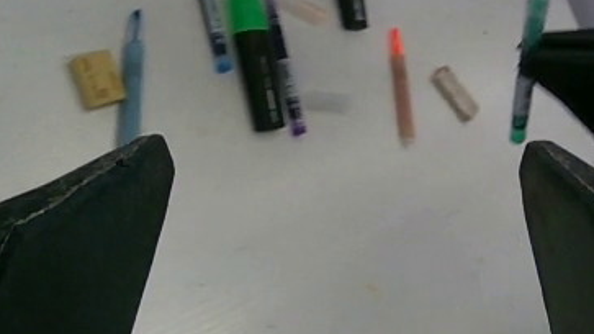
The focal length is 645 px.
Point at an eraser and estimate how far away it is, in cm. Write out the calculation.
Pixel: (456, 92)
Edges: (436, 69), (472, 117)
Span in the image = sqrt((472 - 436)**2 + (117 - 69)**2) = 60 px
True span ~ 5.8 cm
Distance = focal length * true span / span in the image = 645 * 5.8 / 60 = 62.4 cm
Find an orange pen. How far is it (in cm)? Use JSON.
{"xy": [398, 82], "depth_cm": 56.6}
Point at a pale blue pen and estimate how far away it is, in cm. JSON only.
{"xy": [130, 98], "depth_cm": 39.9}
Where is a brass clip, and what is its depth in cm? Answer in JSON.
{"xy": [97, 79], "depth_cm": 38.5}
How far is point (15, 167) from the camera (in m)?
0.353
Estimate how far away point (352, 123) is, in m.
0.521
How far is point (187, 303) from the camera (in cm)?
39.2
